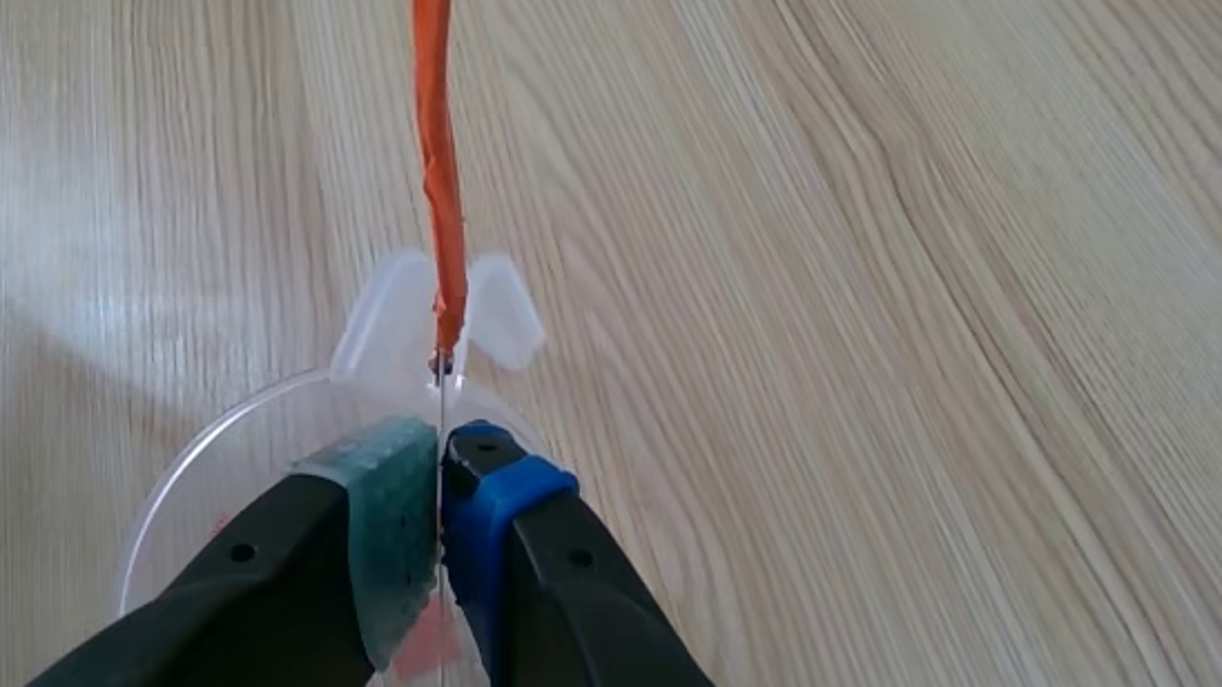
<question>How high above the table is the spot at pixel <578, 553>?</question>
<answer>roughly 15.2 centimetres</answer>
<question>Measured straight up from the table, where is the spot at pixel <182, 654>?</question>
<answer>roughly 17.5 centimetres</answer>
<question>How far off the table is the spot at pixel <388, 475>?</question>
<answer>roughly 14.3 centimetres</answer>
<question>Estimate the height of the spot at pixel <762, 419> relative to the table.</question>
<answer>roughly 0.0 centimetres</answer>
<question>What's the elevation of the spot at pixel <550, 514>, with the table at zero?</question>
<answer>roughly 14.8 centimetres</answer>
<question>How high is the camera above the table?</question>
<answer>roughly 24.2 centimetres</answer>
